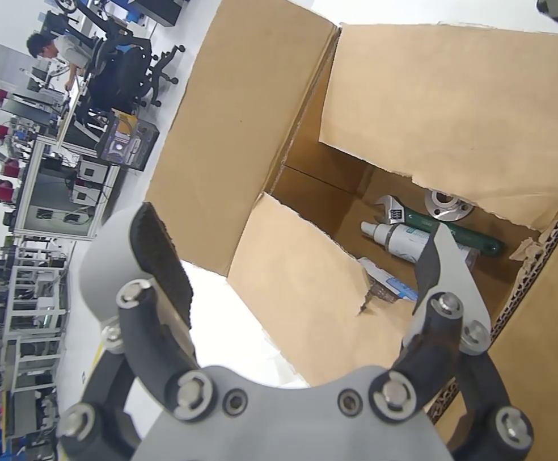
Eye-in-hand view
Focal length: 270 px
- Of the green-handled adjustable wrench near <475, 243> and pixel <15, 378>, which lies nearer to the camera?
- In the comparison between the green-handled adjustable wrench near <475, 243> and pixel <15, 378>, the closer to the camera is the green-handled adjustable wrench near <475, 243>.
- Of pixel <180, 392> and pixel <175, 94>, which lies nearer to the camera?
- In the comparison between pixel <180, 392> and pixel <175, 94>, the closer to the camera is pixel <180, 392>.
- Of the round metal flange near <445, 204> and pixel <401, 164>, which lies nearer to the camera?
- In the comparison between the round metal flange near <445, 204> and pixel <401, 164>, the closer to the camera is pixel <401, 164>.
